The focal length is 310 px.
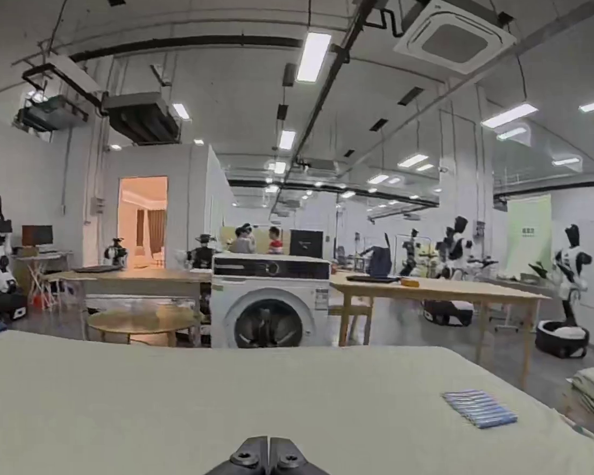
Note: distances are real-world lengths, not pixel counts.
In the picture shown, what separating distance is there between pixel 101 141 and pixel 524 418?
7.04 metres

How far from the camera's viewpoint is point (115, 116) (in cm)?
463.1

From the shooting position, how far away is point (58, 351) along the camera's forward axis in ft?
2.30

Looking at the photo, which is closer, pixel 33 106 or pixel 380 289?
pixel 380 289

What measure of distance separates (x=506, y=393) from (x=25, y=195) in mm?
6409

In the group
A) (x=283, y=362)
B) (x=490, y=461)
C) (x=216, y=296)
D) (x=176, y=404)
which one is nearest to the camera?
(x=490, y=461)

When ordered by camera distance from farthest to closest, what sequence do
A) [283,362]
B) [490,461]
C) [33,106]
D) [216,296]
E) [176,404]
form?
[33,106] > [216,296] > [283,362] > [176,404] > [490,461]

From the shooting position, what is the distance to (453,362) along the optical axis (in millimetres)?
878

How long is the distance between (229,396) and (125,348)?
455 millimetres

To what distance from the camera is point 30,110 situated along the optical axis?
3780mm

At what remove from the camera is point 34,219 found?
421.1 centimetres

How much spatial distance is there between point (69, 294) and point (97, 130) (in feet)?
11.13

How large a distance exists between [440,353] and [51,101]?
20.253ft

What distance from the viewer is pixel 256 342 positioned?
57.93 inches

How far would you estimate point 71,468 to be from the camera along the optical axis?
0.908ft

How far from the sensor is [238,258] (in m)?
1.44

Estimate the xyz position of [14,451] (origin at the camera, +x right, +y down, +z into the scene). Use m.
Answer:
(-0.465, 0.319, 0.261)

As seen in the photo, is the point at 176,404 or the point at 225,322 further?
the point at 225,322

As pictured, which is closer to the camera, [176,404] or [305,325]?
[176,404]

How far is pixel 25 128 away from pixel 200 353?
6.26 meters

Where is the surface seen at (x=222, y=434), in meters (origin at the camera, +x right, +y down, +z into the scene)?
(-0.128, 0.341, 0.446)

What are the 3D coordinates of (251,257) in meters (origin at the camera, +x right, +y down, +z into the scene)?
(-0.217, 0.093, 1.455)

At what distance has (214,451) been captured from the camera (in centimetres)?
39.5
